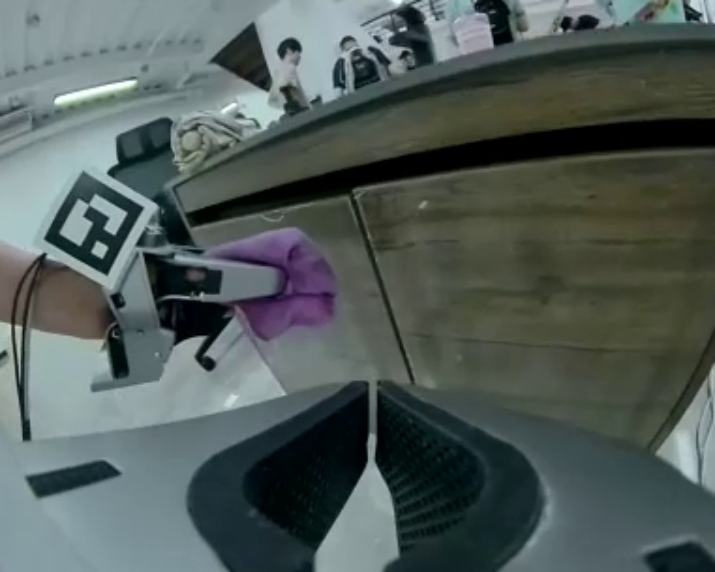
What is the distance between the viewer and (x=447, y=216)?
0.250 meters

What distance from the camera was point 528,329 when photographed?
0.913 ft

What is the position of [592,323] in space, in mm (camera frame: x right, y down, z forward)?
(233, 45, 235)

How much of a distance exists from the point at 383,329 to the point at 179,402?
1.202 m

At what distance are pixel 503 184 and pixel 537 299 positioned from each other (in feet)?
0.400

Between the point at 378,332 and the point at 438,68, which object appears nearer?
the point at 438,68

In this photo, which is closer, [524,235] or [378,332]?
[524,235]

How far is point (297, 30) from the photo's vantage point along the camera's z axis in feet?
8.331

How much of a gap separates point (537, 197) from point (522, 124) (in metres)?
0.061

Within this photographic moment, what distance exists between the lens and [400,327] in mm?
374

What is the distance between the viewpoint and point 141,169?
1.191m

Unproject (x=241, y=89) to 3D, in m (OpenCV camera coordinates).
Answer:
(-2.370, -3.814, 4.603)

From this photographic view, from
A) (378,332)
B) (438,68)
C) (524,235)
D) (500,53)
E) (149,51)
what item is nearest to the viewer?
(500,53)

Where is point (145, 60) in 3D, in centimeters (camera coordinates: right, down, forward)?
(-293.8, -290.2, 261.1)

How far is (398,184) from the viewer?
0.836ft

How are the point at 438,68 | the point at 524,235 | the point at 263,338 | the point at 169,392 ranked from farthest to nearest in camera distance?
the point at 169,392, the point at 263,338, the point at 524,235, the point at 438,68

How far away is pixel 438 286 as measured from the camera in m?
0.303

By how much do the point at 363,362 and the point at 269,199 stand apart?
0.960ft

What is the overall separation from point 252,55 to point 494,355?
515.7 centimetres

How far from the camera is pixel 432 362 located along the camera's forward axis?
15.22 inches

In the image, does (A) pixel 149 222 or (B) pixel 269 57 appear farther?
(B) pixel 269 57

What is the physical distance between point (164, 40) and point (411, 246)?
15.926 feet

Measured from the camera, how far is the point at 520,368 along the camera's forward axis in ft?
1.036
